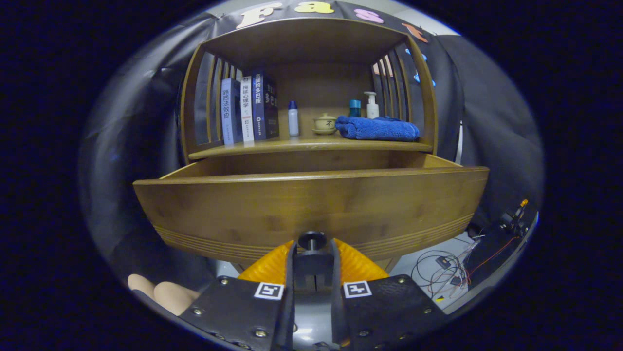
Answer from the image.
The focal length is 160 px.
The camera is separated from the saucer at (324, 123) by 479 millimetres.
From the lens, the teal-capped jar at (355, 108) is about 481 millimetres away.
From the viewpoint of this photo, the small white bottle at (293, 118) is 485 millimetres away.
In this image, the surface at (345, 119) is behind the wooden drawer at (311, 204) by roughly 237 millimetres.
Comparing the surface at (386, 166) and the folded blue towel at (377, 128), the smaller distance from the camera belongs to the folded blue towel at (377, 128).
